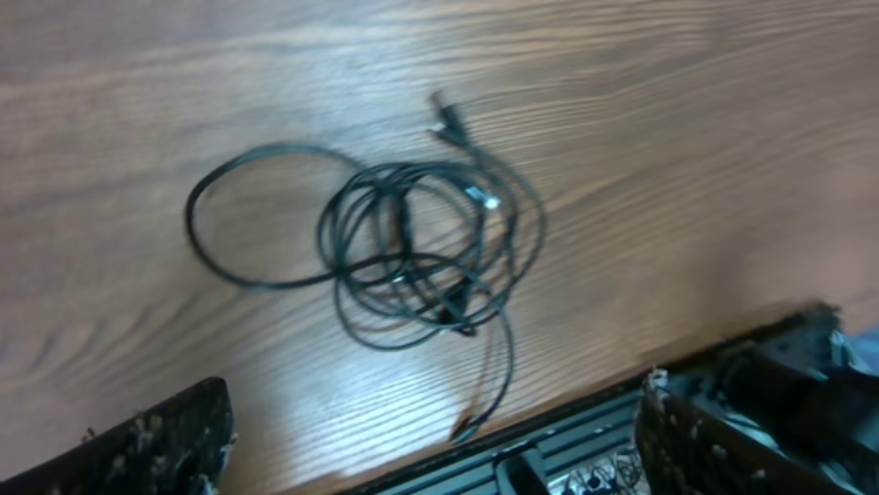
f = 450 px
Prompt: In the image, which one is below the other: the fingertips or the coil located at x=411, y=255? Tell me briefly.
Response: The fingertips appear below the coil located at x=411, y=255 in the image.

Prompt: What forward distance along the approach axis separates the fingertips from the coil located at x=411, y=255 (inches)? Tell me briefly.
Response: About 10.0 in, forward only.

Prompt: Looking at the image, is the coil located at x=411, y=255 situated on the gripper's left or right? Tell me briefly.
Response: Left, judging by the image.

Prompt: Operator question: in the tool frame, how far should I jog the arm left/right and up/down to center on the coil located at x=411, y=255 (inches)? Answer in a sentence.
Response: It's 0.9 in left and 3.7 in down.

